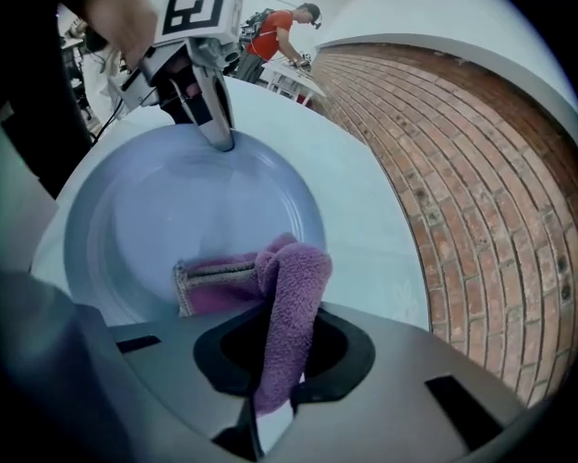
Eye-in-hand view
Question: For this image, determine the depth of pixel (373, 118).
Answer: approximately 57.7 centimetres

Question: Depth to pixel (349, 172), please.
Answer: approximately 32.4 centimetres

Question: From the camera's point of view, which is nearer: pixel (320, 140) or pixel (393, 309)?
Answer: pixel (393, 309)

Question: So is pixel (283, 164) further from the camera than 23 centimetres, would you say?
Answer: no

